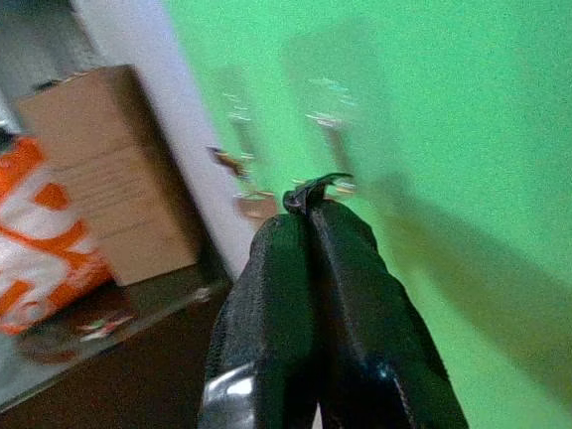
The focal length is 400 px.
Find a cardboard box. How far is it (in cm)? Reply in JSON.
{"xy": [139, 171], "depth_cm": 74.7}
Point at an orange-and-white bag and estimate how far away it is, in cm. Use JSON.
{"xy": [27, 255], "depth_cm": 77.9}
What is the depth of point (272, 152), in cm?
20.2
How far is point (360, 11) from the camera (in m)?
0.094
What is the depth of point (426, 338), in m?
0.065
